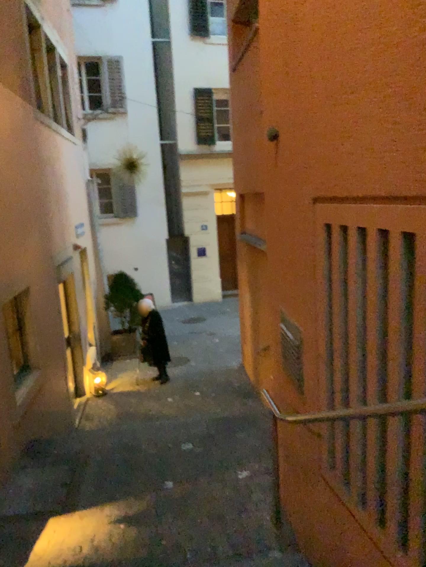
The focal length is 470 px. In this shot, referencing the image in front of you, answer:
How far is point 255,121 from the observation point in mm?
3098

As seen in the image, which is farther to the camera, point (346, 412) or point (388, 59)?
point (346, 412)

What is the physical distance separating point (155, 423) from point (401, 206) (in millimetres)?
3852

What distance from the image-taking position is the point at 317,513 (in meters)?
2.39

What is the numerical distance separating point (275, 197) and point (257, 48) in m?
0.98

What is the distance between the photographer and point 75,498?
3.56 meters

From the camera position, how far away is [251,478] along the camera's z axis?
143 inches

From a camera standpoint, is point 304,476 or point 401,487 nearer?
point 401,487

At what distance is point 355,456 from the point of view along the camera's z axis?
1.91 m

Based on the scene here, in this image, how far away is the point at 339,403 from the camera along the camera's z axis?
2041 mm

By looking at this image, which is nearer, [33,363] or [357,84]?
[357,84]

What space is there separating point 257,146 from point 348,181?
1.43 m

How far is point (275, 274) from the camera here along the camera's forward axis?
2.78 m

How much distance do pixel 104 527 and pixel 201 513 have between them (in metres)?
0.66

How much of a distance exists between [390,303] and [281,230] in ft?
3.45

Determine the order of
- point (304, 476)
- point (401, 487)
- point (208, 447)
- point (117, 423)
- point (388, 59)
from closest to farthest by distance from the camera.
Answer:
point (388, 59) → point (401, 487) → point (304, 476) → point (208, 447) → point (117, 423)

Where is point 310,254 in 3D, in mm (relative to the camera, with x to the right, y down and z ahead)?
(449, -103, 2160)

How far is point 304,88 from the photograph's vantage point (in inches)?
80.4

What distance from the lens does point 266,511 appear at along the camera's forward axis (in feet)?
10.6

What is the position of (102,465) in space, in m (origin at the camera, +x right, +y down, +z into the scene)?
(-0.93, 1.59, 4.01)

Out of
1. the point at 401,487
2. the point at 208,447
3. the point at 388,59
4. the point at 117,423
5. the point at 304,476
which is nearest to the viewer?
the point at 388,59

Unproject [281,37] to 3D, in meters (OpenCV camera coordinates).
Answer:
(0.33, -1.13, 2.22)

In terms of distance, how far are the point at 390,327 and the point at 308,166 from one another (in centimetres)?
84
